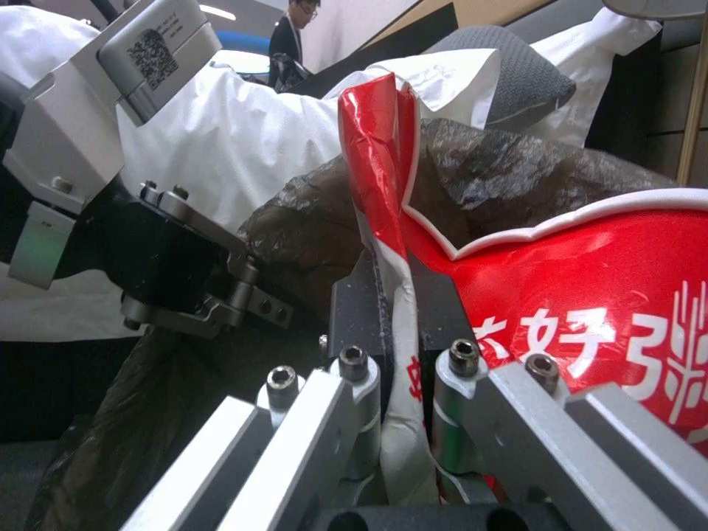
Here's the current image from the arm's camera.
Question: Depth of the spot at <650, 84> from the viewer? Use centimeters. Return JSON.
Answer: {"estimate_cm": 65.7}

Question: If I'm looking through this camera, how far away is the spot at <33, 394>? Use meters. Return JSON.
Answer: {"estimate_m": 0.352}

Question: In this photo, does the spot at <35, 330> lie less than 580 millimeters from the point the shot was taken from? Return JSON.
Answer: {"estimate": true}

